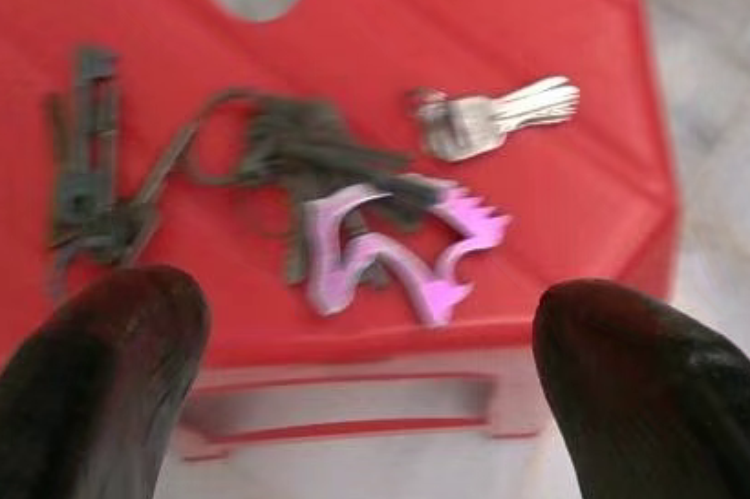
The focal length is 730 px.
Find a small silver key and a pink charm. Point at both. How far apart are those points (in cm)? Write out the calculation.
Small silver key: at (465, 128), depth ≈ 23.2 cm
Pink charm: at (335, 265), depth ≈ 21.7 cm
Gap in the image plane ≈ 6.0 cm
Depth gap = 23.2 − 21.7 = 1.5 cm
Total distance = √(gap in the image plane² + depth gap²) = √(6.0² + 1.5²) = 6.2 cm
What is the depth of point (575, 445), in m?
0.092
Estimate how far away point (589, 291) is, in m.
0.093
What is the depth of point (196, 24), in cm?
25.3
